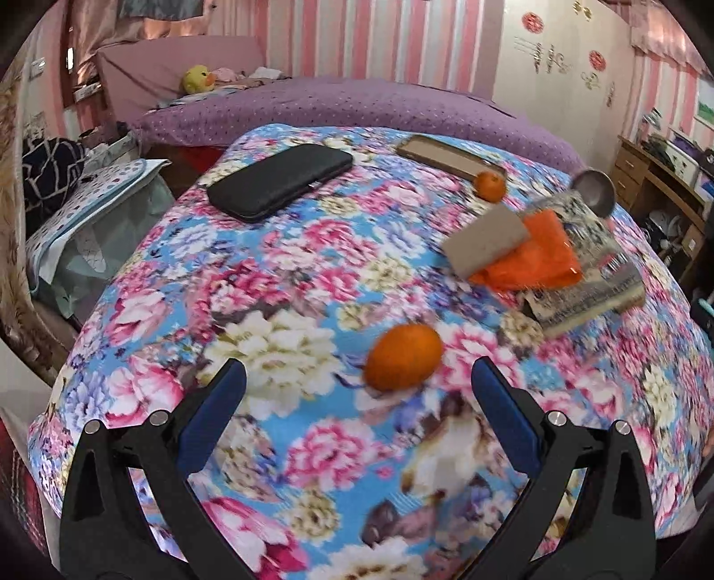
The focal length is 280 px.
If the grey card at pixel column 489, row 239 were pushed a little toward the left edge of the frame, would it get farther from the centre? No.
To make the orange wrapper's bounding box enclose the orange fruit at pixel column 404, row 357 as well, do you extend it on the right or left side? Left.
Want the patterned book farther from the image centre? Push it from which side, right or left? Left.
If the image were flipped top to bottom before planning, on which side, right or left, would the patterned book appear? Right.
If the robot exchanged the positions of the orange fruit at pixel column 404, row 357 and the orange wrapper, would the orange fruit at pixel column 404, row 357 appear on the left or right of the orange wrapper? Right.
